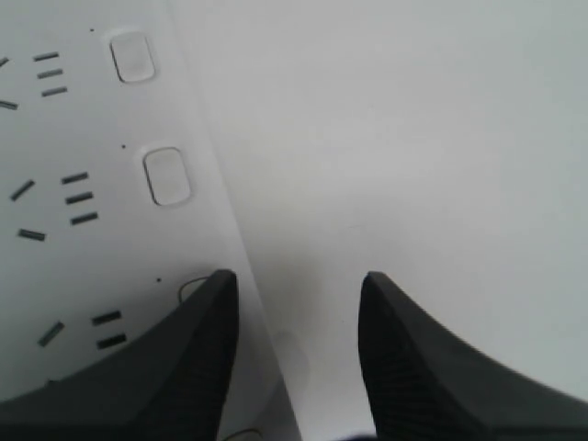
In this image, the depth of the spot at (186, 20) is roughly one hundred eighty-four millimetres.
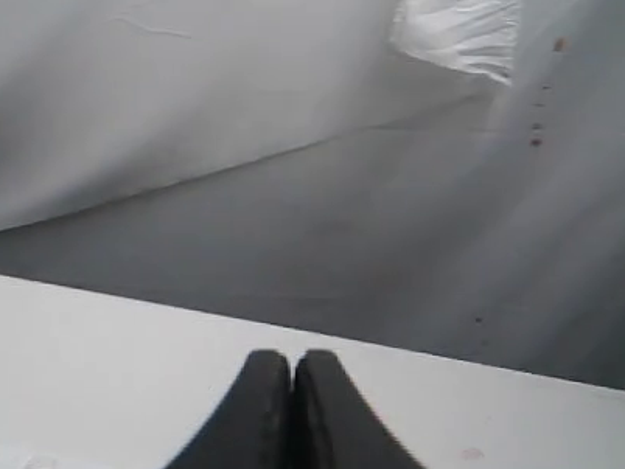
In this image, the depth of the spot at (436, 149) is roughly eight hundred ninety-three millimetres.
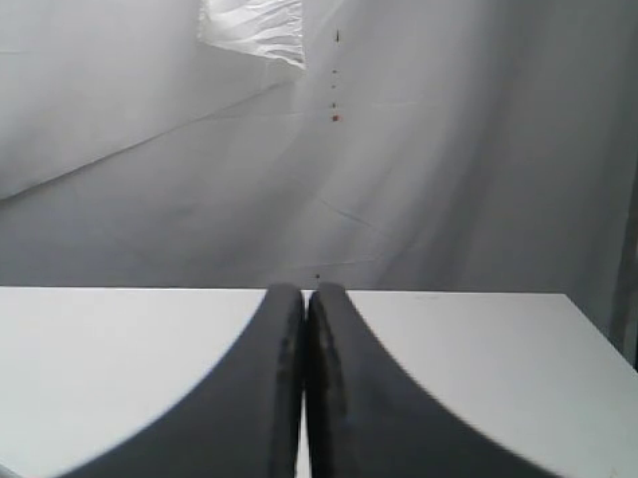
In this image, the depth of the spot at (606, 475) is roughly four hundred sixty-two millimetres.
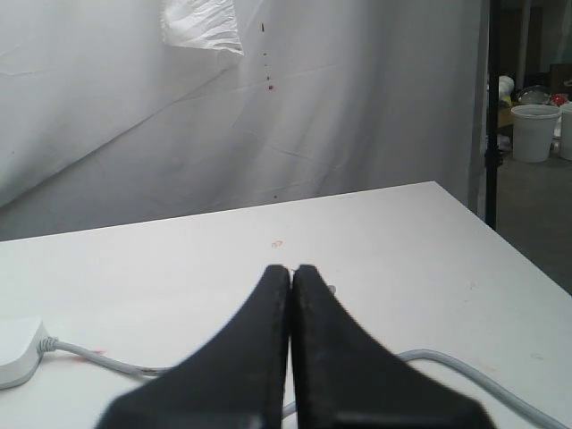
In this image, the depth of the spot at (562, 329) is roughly three hundred eighty-eight millimetres.
